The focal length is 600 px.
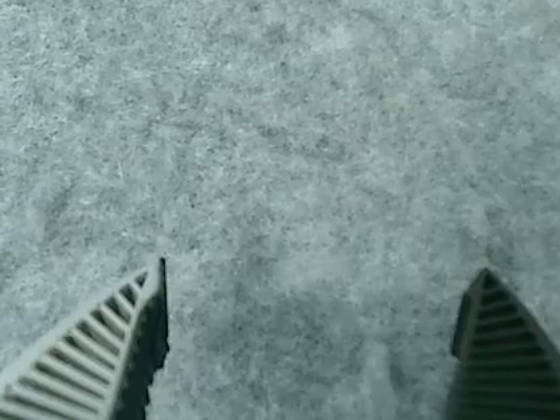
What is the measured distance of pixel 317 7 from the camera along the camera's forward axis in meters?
0.169

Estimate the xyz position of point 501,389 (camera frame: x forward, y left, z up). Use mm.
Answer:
(104, -36, -30)

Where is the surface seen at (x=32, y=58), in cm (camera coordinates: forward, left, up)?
(16.3, 6.9, 4.2)

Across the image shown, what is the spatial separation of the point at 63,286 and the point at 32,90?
5.5 cm

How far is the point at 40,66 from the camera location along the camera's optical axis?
0.163 m

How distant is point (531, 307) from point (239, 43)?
3.93 inches

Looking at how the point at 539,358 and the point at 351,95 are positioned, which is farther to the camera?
the point at 351,95

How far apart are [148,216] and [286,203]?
3.6 centimetres

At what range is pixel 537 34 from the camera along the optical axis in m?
0.168

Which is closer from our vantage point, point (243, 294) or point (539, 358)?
point (539, 358)

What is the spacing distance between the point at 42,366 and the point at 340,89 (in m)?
0.105

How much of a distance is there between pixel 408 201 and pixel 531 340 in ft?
0.166

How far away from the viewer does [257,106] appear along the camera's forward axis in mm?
161

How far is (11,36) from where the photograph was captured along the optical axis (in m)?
0.165

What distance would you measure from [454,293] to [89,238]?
0.091m

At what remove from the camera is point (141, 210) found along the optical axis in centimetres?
15.4

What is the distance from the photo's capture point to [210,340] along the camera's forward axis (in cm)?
14.6

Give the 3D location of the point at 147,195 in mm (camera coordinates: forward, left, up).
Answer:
(155, 34, 4)

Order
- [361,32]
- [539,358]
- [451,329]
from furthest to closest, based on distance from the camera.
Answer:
[361,32], [451,329], [539,358]

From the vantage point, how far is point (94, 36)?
0.164 metres

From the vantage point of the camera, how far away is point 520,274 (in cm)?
15.1

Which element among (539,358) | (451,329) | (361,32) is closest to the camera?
(539,358)
